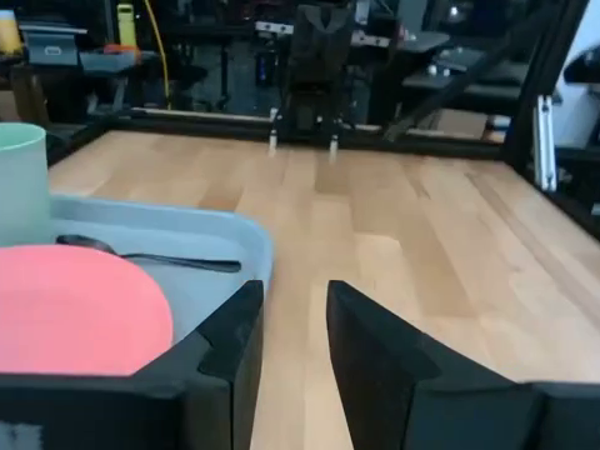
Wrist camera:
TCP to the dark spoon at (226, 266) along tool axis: 26 cm
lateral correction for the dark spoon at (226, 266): left
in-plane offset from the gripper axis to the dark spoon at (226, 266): 4 cm left; 11 cm down
